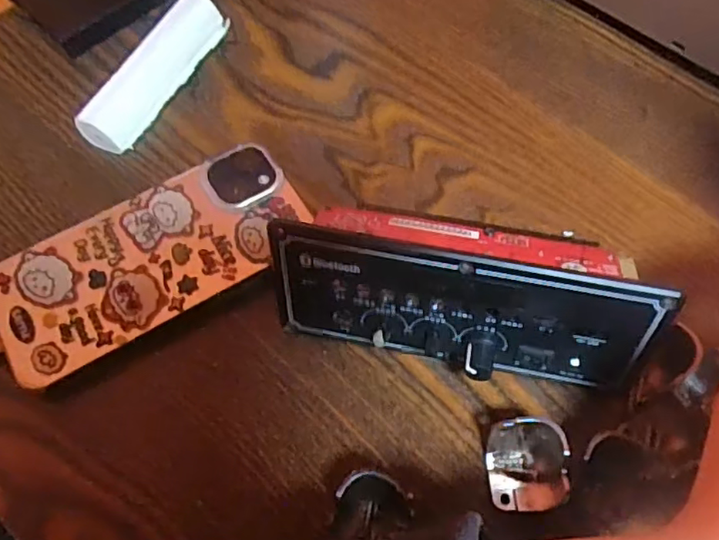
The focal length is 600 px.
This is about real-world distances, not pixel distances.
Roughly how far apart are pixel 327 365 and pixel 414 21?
219mm

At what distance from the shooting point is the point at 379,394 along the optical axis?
25.9 cm

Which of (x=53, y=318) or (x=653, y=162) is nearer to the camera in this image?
(x=53, y=318)

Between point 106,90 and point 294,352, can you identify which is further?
point 106,90

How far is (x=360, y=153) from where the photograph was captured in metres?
0.317

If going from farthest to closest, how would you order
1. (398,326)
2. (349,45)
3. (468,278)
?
1. (349,45)
2. (398,326)
3. (468,278)

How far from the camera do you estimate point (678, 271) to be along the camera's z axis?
27.6cm

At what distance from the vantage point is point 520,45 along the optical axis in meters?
0.348

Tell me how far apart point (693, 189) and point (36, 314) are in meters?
0.315

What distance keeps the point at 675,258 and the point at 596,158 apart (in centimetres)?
6.7

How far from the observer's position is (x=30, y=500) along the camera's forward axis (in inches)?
9.49

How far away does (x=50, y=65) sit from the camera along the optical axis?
34.4cm

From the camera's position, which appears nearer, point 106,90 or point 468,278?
point 468,278

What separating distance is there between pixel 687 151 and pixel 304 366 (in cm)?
22.7

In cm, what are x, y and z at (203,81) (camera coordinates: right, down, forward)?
(-8.5, -10.4, 34.0)

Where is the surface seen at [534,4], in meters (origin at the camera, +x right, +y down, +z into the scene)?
(0.105, -0.159, 0.362)

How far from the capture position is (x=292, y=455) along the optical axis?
0.814 feet

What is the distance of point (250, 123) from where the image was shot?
327 millimetres

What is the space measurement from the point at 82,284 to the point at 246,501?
12.0cm

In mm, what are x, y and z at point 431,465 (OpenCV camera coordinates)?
(30, 81, 244)

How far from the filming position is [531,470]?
23.4 centimetres

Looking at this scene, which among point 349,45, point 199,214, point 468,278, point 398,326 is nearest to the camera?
point 468,278

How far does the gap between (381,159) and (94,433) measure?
0.607 ft
